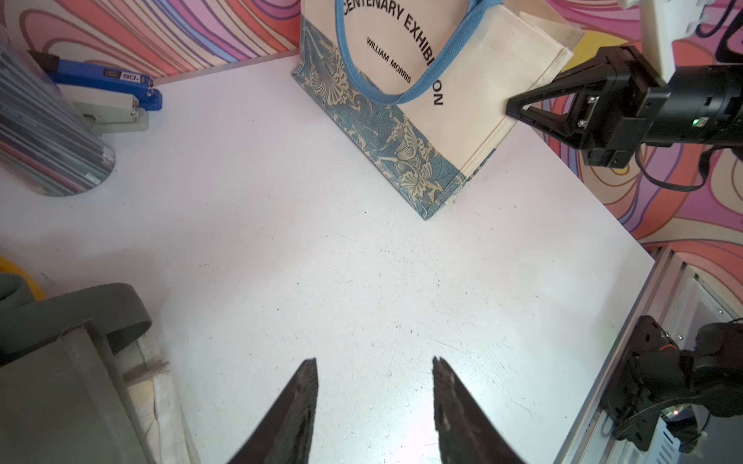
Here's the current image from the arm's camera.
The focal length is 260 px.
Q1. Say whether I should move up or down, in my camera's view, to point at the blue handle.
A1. up

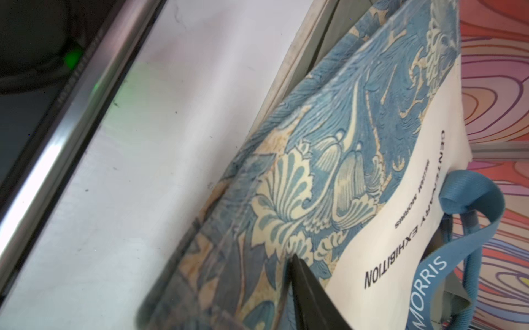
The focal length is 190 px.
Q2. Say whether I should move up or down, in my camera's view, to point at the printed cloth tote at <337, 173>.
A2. up

